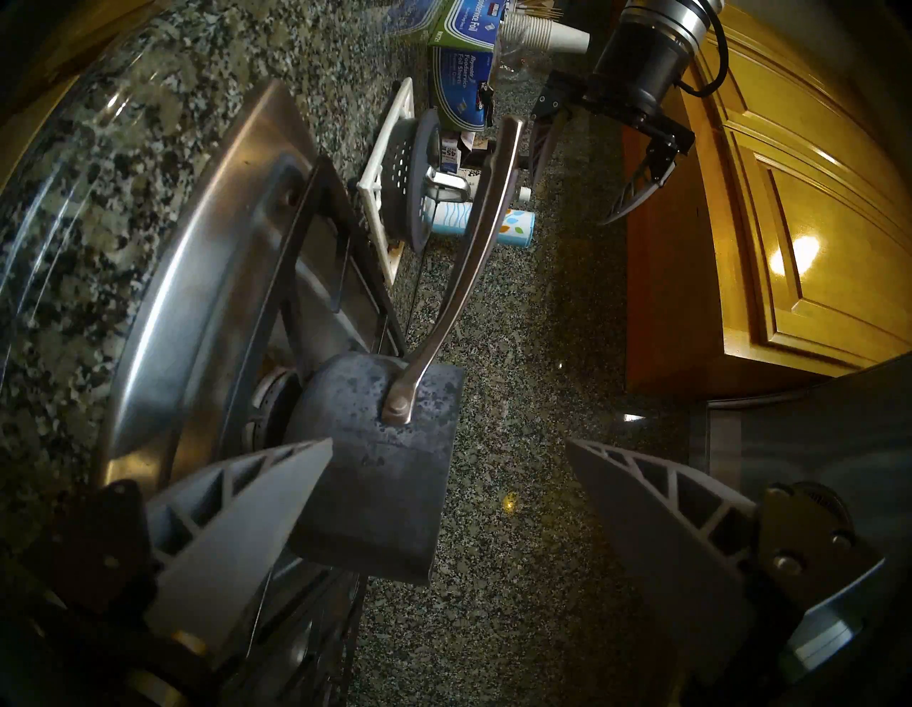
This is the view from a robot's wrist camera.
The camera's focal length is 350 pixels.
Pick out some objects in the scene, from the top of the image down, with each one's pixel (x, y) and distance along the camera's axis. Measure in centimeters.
1. white paper cup stack: [532, 32], 78.5 cm
2. blue patterned cylinder: [451, 219], 62.9 cm

